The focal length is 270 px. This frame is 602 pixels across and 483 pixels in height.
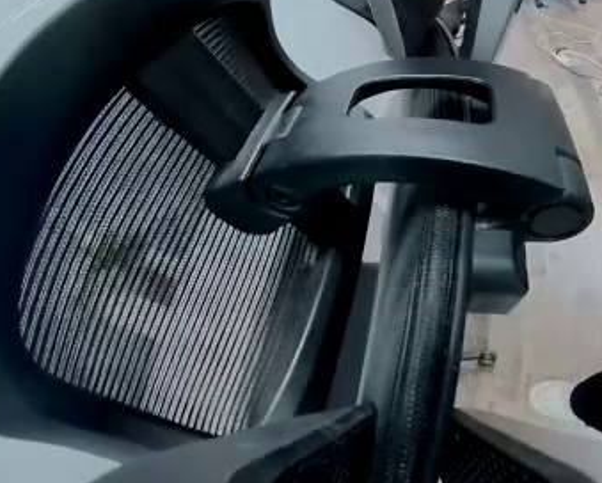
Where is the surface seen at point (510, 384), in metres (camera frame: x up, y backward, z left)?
(-0.418, -0.540, -0.582)

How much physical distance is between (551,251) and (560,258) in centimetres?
4.0

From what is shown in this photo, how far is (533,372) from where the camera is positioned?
502 mm

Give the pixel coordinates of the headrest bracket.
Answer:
(407,155)

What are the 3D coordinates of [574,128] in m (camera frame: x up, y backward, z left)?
(0.538, -0.695, -1.041)

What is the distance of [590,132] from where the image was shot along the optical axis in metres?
0.635

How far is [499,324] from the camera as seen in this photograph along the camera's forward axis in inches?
25.42

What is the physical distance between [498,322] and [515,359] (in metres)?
0.136

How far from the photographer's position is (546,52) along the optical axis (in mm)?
961

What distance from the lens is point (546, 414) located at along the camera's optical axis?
0.420 m

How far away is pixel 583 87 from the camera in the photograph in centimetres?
72.0

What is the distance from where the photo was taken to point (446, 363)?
6.9cm

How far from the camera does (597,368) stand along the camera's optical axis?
1.174 ft
